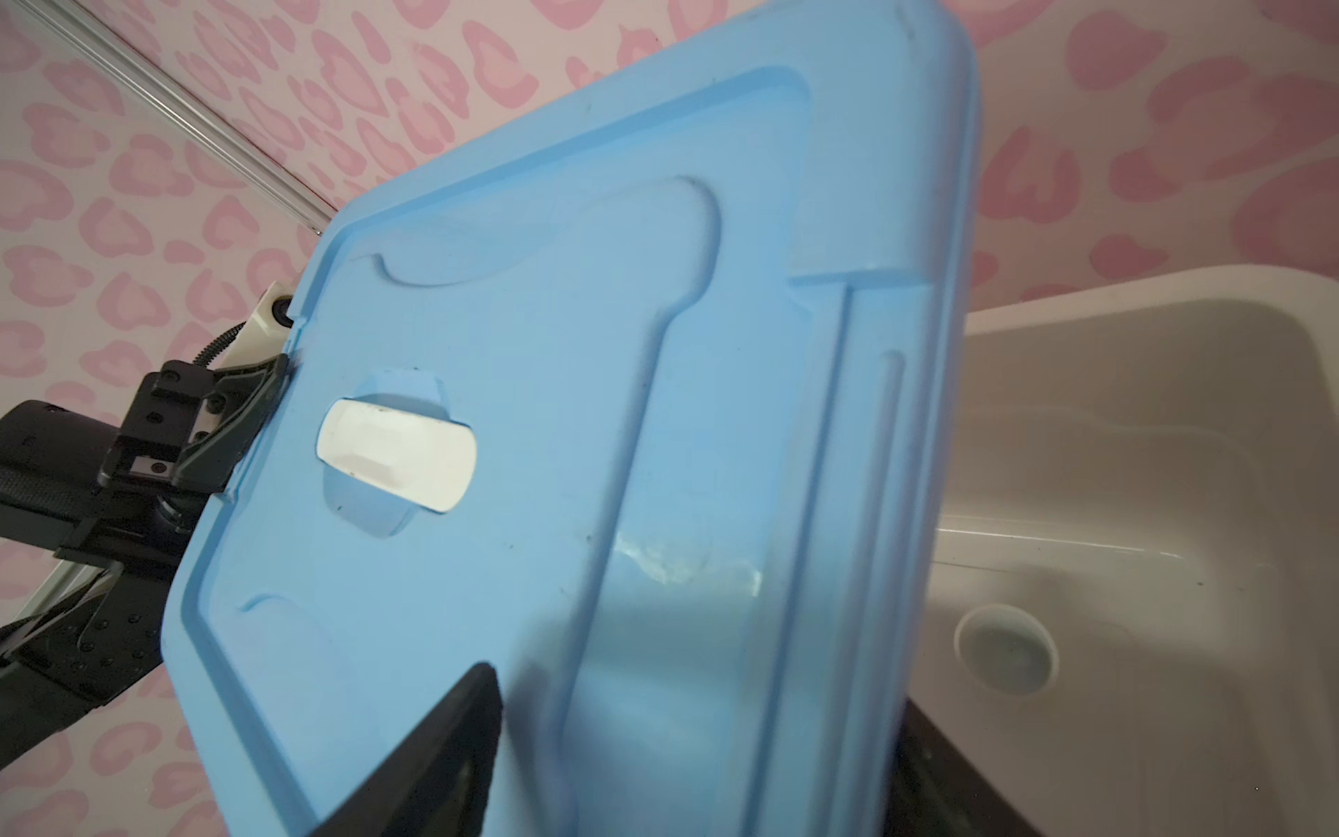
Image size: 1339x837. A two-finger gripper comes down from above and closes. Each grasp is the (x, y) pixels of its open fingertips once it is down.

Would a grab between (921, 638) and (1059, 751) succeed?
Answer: No

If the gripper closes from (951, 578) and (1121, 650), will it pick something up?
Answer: No

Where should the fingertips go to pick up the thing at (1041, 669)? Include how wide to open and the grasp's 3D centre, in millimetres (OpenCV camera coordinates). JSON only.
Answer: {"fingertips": [[950, 601], [1090, 716]], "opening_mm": 77, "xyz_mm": [196, 123, 264]}

